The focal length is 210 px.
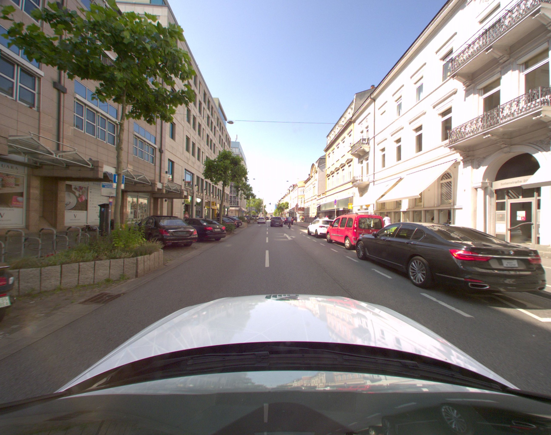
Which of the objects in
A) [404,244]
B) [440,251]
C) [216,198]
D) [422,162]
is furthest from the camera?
[216,198]

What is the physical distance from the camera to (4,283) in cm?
295

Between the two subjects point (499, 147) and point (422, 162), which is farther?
point (422, 162)

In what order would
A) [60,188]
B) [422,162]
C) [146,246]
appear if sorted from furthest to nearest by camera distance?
[422,162] > [60,188] > [146,246]

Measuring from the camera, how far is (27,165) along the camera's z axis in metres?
10.3

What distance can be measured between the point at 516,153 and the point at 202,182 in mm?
38817

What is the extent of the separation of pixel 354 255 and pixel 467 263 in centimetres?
471

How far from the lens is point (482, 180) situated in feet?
35.7

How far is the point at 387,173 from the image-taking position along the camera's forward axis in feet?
64.0

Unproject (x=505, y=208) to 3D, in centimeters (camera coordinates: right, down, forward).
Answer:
(1128, -38, 1028)

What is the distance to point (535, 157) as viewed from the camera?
867cm

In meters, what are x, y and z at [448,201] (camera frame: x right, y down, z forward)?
(11.08, -0.97, 13.49)

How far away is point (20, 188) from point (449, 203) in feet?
78.7

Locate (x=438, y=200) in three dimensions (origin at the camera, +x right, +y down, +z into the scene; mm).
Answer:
(10609, -1062, 13768)

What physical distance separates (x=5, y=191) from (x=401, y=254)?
55.7 feet

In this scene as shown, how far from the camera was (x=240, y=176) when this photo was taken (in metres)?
17.8

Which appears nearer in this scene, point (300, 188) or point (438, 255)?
point (438, 255)

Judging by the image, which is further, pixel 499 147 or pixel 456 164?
pixel 456 164

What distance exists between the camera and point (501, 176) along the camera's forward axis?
34.6ft

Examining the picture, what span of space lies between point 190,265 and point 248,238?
26.8 ft

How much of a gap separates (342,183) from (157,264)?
97.1 ft

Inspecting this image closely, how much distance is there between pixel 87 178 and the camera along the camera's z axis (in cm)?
1116

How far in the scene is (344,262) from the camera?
6988 mm
